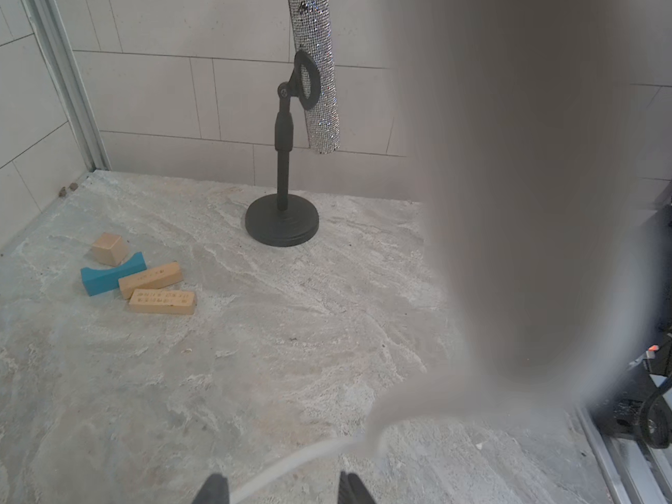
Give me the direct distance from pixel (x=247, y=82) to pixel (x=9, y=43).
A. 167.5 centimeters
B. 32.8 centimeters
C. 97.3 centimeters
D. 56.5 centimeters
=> B
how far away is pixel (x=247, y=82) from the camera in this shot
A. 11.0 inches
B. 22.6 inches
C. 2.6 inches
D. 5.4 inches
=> B
